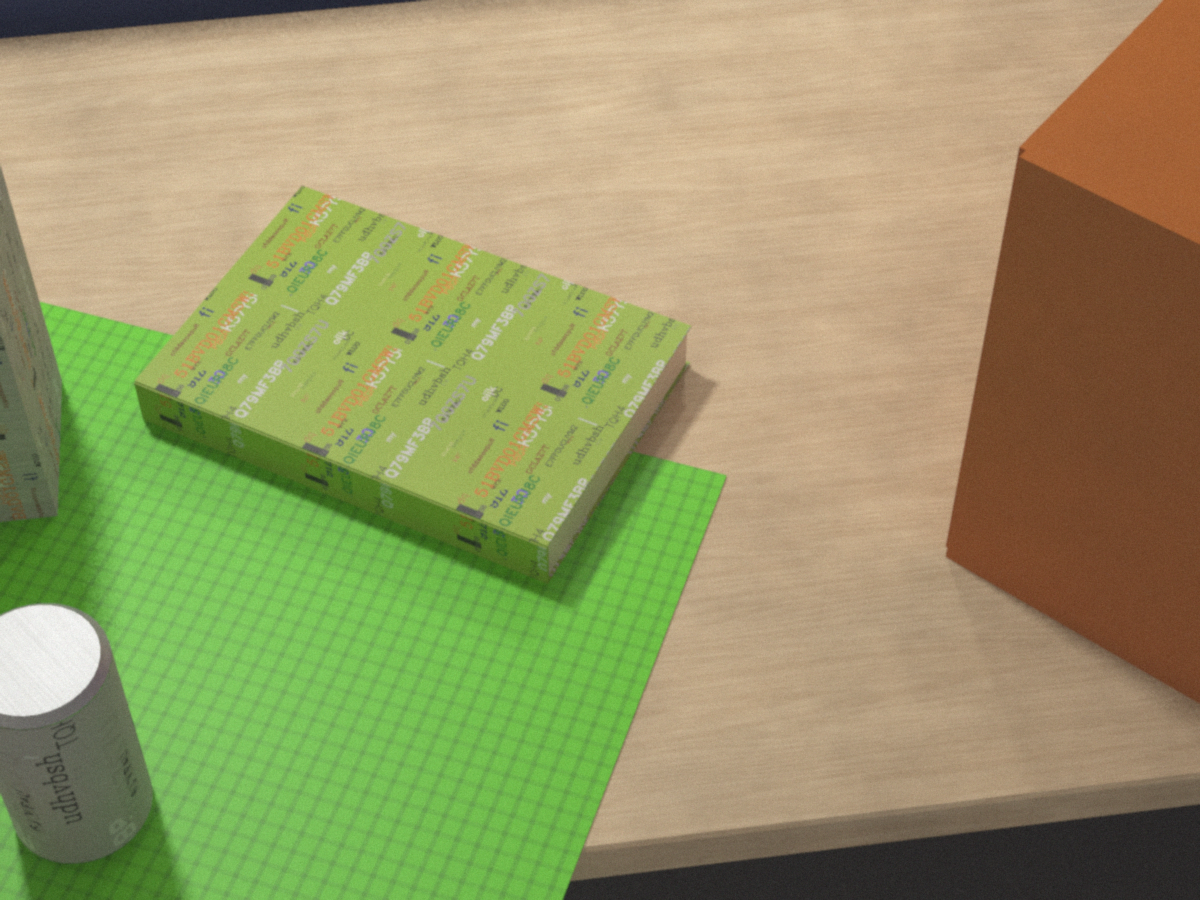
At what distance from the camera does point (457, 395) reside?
46.63 inches

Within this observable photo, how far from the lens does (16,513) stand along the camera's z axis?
3.824 feet

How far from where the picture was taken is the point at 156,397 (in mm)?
1192

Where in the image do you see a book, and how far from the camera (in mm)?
[419, 379], 1192 mm

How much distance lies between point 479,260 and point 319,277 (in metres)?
0.09

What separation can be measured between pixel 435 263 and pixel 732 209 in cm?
18.9

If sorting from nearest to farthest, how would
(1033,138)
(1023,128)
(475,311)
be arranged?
(1033,138)
(475,311)
(1023,128)

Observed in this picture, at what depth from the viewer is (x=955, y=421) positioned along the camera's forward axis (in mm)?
1213

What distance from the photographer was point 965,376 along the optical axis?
123.4 centimetres

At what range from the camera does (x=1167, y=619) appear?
106.9cm

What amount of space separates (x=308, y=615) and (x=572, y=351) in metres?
0.20

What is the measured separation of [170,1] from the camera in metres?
1.45

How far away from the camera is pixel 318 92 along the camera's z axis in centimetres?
139.0

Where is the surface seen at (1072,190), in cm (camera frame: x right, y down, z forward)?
(19.7, -10.8, 93.3)

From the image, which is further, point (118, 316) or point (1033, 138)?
point (118, 316)

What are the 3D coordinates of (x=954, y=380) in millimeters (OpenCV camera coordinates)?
(196, -38, 1232)

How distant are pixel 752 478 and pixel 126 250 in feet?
1.30

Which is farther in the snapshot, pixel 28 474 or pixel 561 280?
pixel 561 280
